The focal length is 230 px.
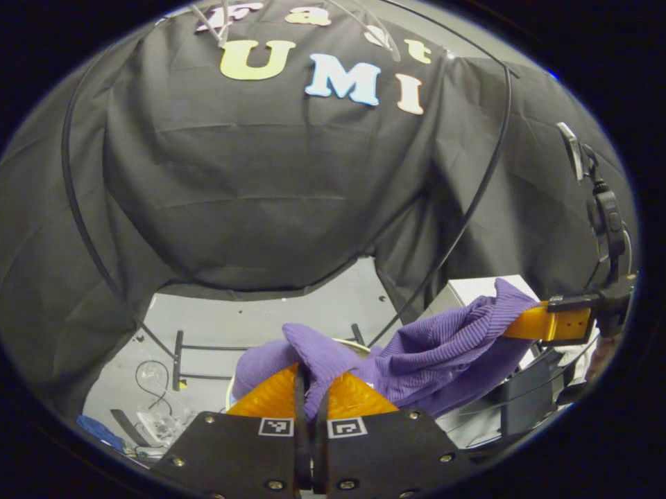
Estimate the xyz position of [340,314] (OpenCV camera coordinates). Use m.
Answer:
(0.049, 0.397, 1.142)

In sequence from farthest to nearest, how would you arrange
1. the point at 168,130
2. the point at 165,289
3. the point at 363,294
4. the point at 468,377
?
the point at 363,294 → the point at 165,289 → the point at 168,130 → the point at 468,377

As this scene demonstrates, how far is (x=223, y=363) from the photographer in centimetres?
74.3

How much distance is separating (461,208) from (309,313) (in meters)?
0.971

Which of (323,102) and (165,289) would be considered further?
(165,289)

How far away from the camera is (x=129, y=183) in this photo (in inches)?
23.41

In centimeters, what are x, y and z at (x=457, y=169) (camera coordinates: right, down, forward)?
(66.0, -46.6, 95.1)

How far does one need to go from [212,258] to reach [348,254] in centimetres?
75.3

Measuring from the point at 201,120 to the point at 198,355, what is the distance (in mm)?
1119

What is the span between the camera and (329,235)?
3.763ft

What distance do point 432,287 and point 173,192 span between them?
1.365m

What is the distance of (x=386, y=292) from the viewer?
1368mm

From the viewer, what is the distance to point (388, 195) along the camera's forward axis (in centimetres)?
116.3

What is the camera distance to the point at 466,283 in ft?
2.109

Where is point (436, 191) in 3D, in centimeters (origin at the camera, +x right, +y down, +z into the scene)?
(59.3, -36.9, 112.6)

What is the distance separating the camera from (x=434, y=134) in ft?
3.354

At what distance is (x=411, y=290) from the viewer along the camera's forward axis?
1260mm

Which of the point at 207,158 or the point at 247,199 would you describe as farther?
the point at 247,199

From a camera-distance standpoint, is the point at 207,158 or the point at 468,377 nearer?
the point at 468,377

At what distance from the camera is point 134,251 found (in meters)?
0.716

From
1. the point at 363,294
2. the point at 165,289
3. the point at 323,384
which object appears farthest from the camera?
the point at 363,294

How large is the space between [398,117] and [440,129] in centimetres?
30.2

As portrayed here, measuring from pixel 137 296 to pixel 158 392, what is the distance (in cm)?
52.6
